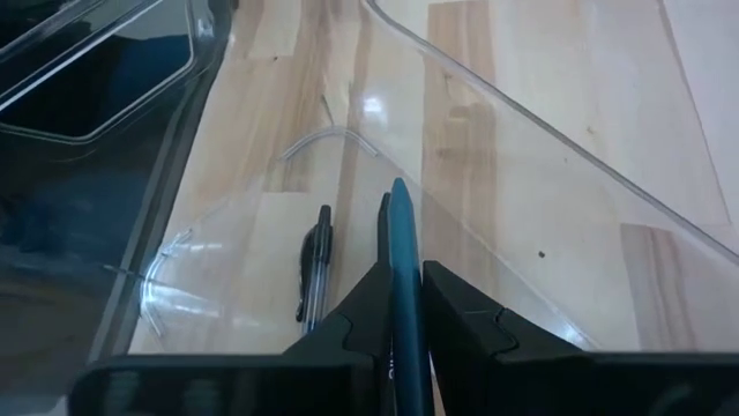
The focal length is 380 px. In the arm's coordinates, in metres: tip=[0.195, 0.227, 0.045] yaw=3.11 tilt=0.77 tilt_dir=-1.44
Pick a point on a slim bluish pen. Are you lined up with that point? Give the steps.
Slim bluish pen: pixel (402, 272)
Going straight down, the gripper lands at: (407, 272)
Offset right in the image ≈ -0.001 m
Offset up in the image ≈ -0.002 m
Image right, in the arm's axes = (cos(yaw), sin(yaw)) = (cos(3.11), sin(3.11)) = (-1.000, 0.032)
Image up, in the arm's axes = (-sin(yaw), cos(yaw)) = (-0.032, -1.000)
Move = offset right * image right + offset up * image up = -0.001 * (-1.000, 0.032) + (-0.002) * (-0.032, -1.000) = (0.001, 0.002) m
Goal = tip + move = (0.195, 0.227) + (0.001, 0.002) = (0.196, 0.229) m
Distance to move = sqrt(0.001^2 + 0.002^2) = 0.002 m
Lined up (within 0.02 m)? 0.002 < 0.02, so yes
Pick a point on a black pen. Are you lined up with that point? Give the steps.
Black pen: pixel (312, 265)
Going straight down, the gripper lands at: (407, 272)
Offset right in the image ≈ -0.049 m
Offset up in the image ≈ 0.018 m
Image right, in the arm's axes = (cos(yaw), sin(yaw)) = (cos(3.11), sin(3.11)) = (-1.000, 0.032)
Image up, in the arm's axes = (-sin(yaw), cos(yaw)) = (-0.032, -1.000)
Move = offset right * image right + offset up * image up = -0.049 * (-1.000, 0.032) + 0.018 * (-0.032, -1.000) = (0.048, -0.020) m
Goal = tip + move = (0.195, 0.227) + (0.048, -0.020) = (0.243, 0.207) m
Distance to move = sqrt(0.048^2 + (-0.020)^2) = 0.052 m
Lined up (within 0.02 m)? 0.052 >= 0.02, so no
